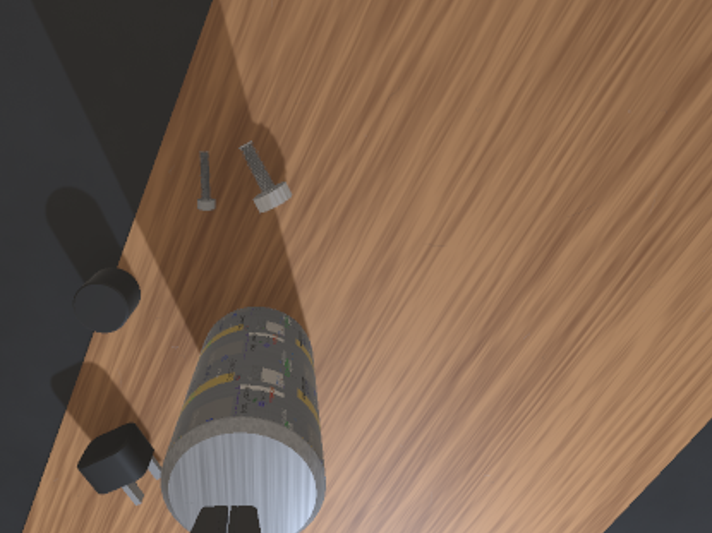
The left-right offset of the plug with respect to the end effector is 8 centimetres to the left.
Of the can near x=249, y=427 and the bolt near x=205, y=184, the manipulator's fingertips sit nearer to the can.
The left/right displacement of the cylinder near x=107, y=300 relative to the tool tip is 8 centimetres to the left.
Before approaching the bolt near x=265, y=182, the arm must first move 1 centimetre to the right and 7 centimetres up.
